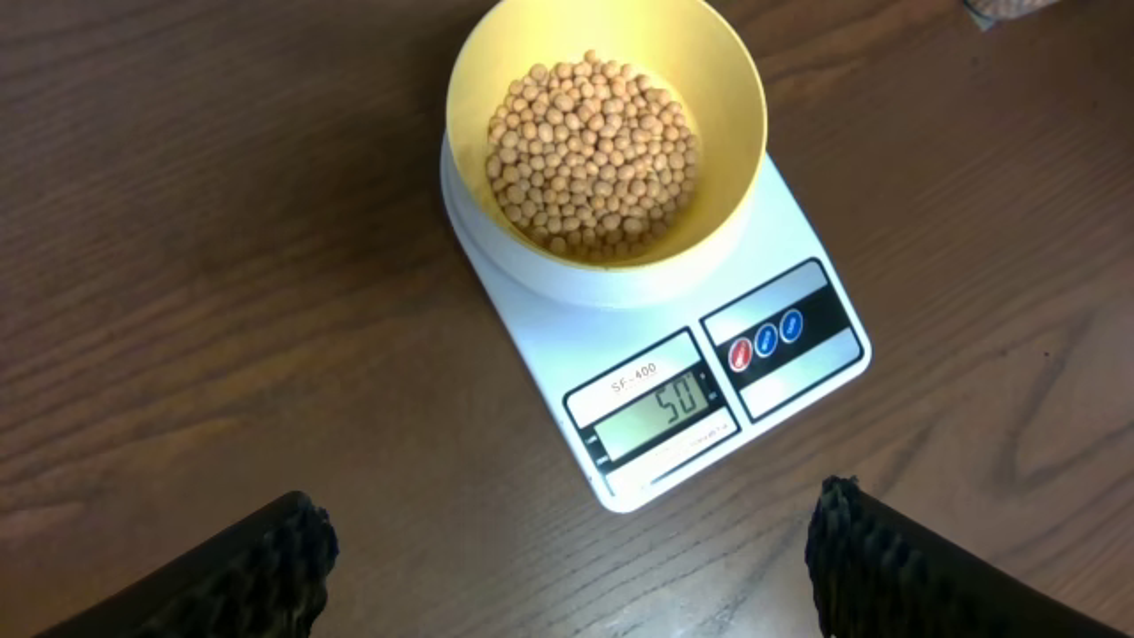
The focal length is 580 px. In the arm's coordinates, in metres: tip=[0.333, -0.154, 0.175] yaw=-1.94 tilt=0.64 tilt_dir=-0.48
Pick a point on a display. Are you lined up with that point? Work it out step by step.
Display: at (675, 401)
Spot straight below the gripper: (535, 461)
Error right in the picture ≈ 0.063 m
Error up in the picture ≈ 0.029 m
Picture right, in the arm's axes = (cos(yaw), sin(yaw)) = (cos(-1.94), sin(-1.94)) = (-0.361, -0.933)
Picture up, in the arm's axes = (-sin(yaw), cos(yaw)) = (0.933, -0.361)
Move = error right × picture right + error up × picture up = 0.063 × (-0.361, -0.933) + 0.029 × (0.933, -0.361) = (0.004, -0.069) m
New position = tip + move = (0.333, -0.154) + (0.004, -0.069) = (0.337, -0.223) m
Length of the move = √(0.004² + (-0.069)²) = 0.069 m
Lined up (within 0.02 m)? 0.069 ≥ 0.02, so no
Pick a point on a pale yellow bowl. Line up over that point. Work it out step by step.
Pale yellow bowl: at (670, 36)
Spot straight below the gripper: (535, 461)
Error right in the picture ≈ 0.049 m
Error up in the picture ≈ 0.175 m
Picture right, in the arm's axes = (cos(yaw), sin(yaw)) = (cos(-1.94), sin(-1.94)) = (-0.361, -0.933)
Picture up, in the arm's axes = (-sin(yaw), cos(yaw)) = (0.933, -0.361)
Move = error right × picture right + error up × picture up = 0.049 × (-0.361, -0.933) + 0.175 × (0.933, -0.361) = (0.146, -0.109) m
New position = tip + move = (0.333, -0.154) + (0.146, -0.109) = (0.479, -0.263) m
Length of the move = √(0.146² + (-0.109)²) = 0.182 m
Lined up before moving (within 0.02 m)? 0.182 ≥ 0.02, so no
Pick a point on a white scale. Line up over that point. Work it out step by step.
White scale: at (691, 371)
Spot straight below the gripper: (535, 461)
Error right in the picture ≈ 0.070 m
Error up in the picture ≈ 0.042 m
Picture right, in the arm's axes = (cos(yaw), sin(yaw)) = (cos(-1.94), sin(-1.94)) = (-0.361, -0.933)
Picture up, in the arm's axes = (-sin(yaw), cos(yaw)) = (0.933, -0.361)
Move = error right × picture right + error up × picture up = 0.070 × (-0.361, -0.933) + 0.042 × (0.933, -0.361) = (0.014, -0.080) m
New position = tip + move = (0.333, -0.154) + (0.014, -0.080) = (0.347, -0.234) m
Length of the move = √(0.014² + (-0.080)²) = 0.081 m
Lined up before moving (within 0.02 m)? 0.081 ≥ 0.02, so no
